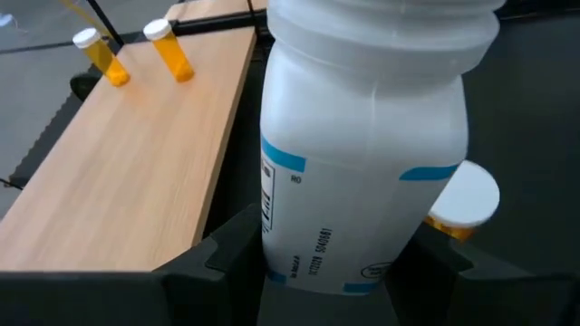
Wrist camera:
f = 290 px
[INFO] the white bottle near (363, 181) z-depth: 5.4 cm
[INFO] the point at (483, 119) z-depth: 27.7 cm
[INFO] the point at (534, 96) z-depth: 27.9 cm
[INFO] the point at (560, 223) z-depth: 21.4 cm
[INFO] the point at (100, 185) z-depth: 26.2 cm
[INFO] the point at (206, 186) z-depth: 23.8 cm
